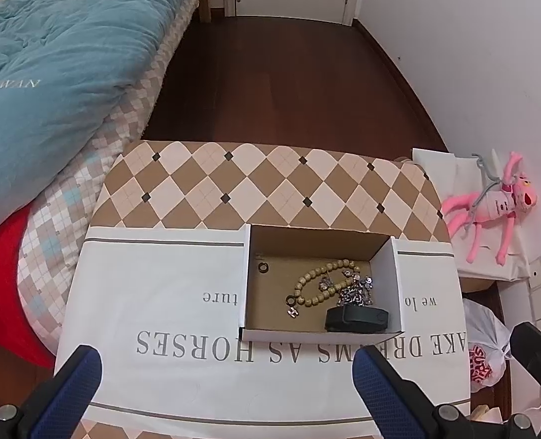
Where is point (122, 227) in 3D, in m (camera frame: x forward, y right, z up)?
(0.404, -0.211, -0.008)

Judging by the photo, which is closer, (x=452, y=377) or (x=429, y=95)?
(x=452, y=377)

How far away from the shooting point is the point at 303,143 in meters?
1.177

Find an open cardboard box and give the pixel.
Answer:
[395, 268]

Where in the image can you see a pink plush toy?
[492, 206]

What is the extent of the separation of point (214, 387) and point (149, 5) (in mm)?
824

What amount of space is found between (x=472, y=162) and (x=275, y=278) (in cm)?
91.4

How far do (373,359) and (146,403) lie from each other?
30.3 cm

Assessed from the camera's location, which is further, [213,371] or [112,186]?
[112,186]

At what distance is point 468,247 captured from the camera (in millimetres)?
751

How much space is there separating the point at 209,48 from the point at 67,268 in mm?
1611

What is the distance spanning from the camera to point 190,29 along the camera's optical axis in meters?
1.724

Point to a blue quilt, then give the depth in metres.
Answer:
[13,109], 0.310 metres

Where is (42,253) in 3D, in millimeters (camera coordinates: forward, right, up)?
(338, -314, -39)

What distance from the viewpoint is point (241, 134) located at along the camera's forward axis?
1170 millimetres

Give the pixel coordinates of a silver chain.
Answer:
(357, 291)

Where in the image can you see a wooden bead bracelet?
(315, 285)

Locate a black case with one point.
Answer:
(356,319)

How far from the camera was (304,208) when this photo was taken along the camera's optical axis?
0.448 metres

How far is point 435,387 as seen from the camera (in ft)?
1.062

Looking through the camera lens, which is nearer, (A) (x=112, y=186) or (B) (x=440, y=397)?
(B) (x=440, y=397)

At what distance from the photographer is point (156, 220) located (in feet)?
1.361

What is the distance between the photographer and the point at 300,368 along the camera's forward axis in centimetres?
32.8
